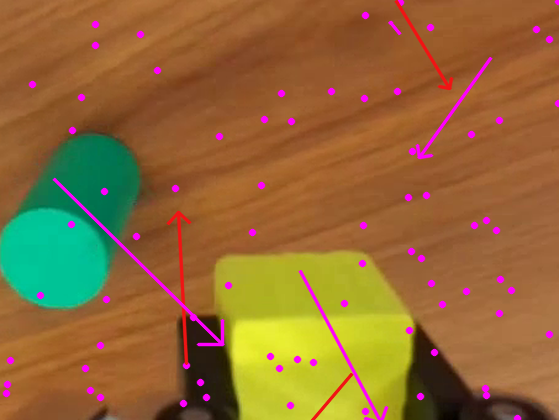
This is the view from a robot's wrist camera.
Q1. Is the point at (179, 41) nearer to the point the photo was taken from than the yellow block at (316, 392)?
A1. no

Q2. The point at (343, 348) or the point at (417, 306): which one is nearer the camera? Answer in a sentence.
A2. That would be the point at (343, 348).

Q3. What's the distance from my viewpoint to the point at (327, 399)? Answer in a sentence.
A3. I'd say 15.1 centimeters.

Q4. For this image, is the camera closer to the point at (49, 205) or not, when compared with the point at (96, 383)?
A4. yes

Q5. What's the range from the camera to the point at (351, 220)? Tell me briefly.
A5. About 28.9 centimeters.

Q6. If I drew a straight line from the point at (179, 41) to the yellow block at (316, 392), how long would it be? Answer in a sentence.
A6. The distance is about 14.7 centimeters.

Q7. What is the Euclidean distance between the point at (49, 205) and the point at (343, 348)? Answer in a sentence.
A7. It comes to 10.8 centimeters.

